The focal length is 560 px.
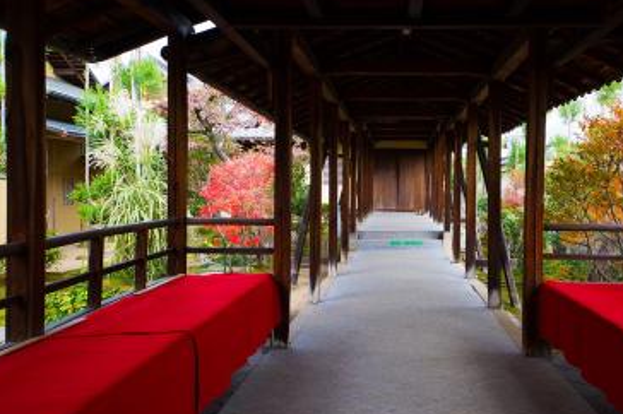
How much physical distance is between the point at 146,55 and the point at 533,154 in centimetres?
1104

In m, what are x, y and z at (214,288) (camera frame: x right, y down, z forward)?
(-0.78, 0.66, 4.68)

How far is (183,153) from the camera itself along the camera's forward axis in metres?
5.44

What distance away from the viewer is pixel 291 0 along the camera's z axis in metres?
4.64

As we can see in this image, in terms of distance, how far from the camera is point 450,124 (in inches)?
509

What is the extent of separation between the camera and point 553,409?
12.4 feet

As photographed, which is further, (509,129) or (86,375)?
(509,129)

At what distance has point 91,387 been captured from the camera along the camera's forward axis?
230 centimetres

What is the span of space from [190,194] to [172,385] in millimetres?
10343

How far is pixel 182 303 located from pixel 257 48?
279cm

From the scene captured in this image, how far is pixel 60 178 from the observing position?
580 inches

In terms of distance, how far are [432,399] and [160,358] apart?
2119 mm

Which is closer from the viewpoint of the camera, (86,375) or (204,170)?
(86,375)

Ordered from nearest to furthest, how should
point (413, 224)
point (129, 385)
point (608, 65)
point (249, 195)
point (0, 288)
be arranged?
point (129, 385) < point (608, 65) < point (0, 288) < point (249, 195) < point (413, 224)

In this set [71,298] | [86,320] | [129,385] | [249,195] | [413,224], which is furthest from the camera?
[413,224]

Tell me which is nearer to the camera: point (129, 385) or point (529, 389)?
point (129, 385)

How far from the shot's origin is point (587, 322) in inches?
149

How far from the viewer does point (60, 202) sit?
14463 mm

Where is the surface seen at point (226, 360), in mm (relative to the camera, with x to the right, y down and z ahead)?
(-555, 1022, 3821)

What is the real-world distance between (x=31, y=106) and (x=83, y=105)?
8578mm

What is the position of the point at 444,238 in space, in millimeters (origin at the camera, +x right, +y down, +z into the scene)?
(3128, 741, 12953)

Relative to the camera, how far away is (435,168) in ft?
54.5

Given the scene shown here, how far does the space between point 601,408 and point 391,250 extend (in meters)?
9.07
